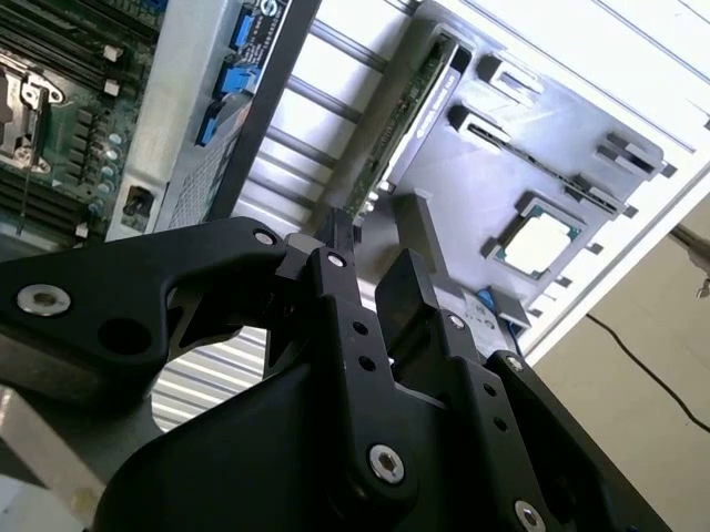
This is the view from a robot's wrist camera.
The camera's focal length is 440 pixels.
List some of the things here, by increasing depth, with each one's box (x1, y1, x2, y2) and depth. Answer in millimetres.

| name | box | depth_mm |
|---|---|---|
| green motherboard | [0, 0, 164, 249] | 281 |
| CPU processor | [487, 197, 584, 280] | 347 |

